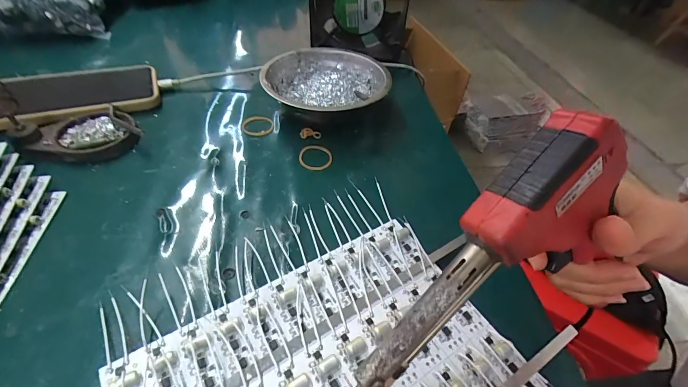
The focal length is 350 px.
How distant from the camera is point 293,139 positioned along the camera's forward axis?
0.334 m

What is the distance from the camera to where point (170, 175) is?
0.293 meters

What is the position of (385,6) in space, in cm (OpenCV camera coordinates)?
(5.0, -22.6, 41.9)

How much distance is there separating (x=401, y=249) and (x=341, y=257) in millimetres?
43

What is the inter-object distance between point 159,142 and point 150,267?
145 mm

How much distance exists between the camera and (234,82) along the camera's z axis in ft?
1.383

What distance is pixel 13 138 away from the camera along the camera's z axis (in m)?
0.291

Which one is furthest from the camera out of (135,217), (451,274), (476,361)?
(135,217)

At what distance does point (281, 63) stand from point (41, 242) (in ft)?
0.870

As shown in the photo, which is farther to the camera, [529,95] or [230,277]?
[529,95]

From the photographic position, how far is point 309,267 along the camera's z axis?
9.06 inches

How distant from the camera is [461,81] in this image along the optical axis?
1.000 meters

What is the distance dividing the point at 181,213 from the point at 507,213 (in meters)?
0.225

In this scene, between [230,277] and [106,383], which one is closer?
[106,383]

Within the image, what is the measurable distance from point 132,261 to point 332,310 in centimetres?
13.8

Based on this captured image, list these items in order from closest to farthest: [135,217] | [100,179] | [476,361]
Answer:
[476,361] < [135,217] < [100,179]

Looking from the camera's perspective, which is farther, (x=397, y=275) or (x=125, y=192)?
(x=125, y=192)

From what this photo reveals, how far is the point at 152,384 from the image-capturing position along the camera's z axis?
0.178 meters

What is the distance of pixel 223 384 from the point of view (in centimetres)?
18.0

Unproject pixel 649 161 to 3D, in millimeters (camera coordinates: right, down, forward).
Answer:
(1339, -138, 1524)

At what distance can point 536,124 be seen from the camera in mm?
1472

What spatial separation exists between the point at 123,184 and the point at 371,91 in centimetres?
24.8

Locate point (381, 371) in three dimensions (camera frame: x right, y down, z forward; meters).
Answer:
(0.017, 0.081, 0.159)
